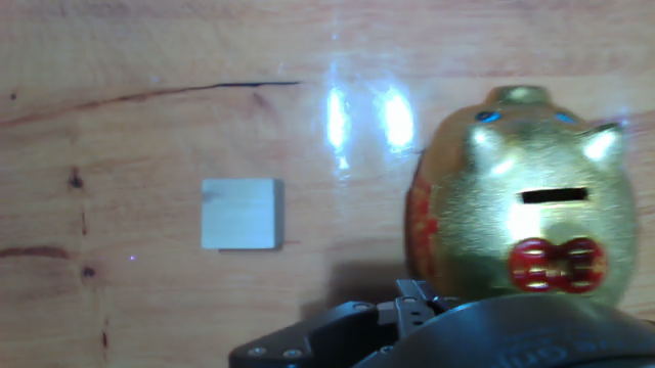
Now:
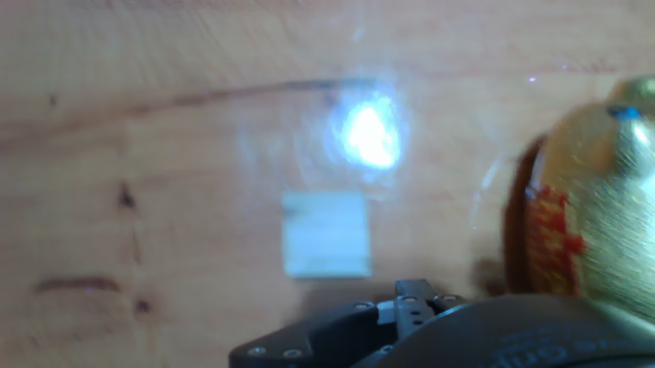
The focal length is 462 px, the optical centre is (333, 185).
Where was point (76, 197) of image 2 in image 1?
[32, 179]
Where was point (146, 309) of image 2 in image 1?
[91, 274]
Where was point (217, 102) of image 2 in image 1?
[156, 97]
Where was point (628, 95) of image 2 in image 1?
[493, 101]
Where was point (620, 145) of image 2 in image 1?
[466, 147]
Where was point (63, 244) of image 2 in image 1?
[21, 220]
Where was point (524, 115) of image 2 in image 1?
[426, 114]
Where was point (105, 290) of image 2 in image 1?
[57, 261]
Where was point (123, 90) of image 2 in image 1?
[73, 85]
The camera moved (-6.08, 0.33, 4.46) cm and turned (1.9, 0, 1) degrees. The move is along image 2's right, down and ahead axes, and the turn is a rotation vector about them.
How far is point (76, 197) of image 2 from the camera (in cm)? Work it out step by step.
Match in image 1: (32, 179)
Lens distortion: small
With the camera's turn undone = (32, 179) rotated by (-1.9, 0, -1) degrees = (32, 200)
Parallax in x = 32 - 76 = -44 px
Pixels from centre = 32 - 333 = -301 px
Depth = (focal length * move right - pixels from centre * move ahead) / parallax = (462 * (-6.08) - (-301) * 4.46) / (-44) = (-2808.96 - (-1342.46)) / (-44) = -1466.5 / (-44) = 33.3 cm
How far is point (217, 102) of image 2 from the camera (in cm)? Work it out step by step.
Match in image 1: (156, 97)
Lens distortion: small
With the camera's turn undone = (156, 97) rotated by (-1.9, 0, -1) degrees = (156, 116)
Parallax in x = 156 - 217 = -61 px
Pixels from centre = 156 - 333 = -177 px
Depth = (focal length * move right - pixels from centre * move ahead) / parallax = (462 * (-6.08) - (-177) * 4.46) / (-61) = (-2808.96 - (-789.42)) / (-61) = -2019.54 / (-61) = 33.1 cm
